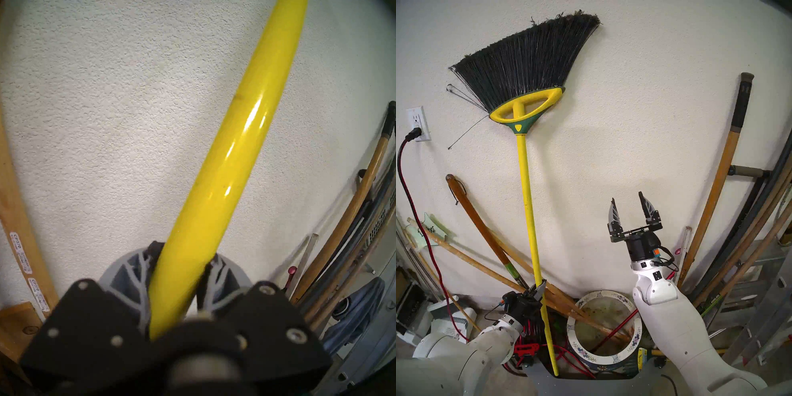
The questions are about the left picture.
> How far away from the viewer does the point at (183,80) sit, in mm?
Around 239 mm
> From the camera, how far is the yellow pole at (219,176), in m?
Around 0.108 m
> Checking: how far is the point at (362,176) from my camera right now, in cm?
Around 62.1 cm
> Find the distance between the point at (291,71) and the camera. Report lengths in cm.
Around 31.4 cm
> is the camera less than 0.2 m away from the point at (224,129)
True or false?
True
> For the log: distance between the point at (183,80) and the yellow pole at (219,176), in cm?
Around 19.4 cm
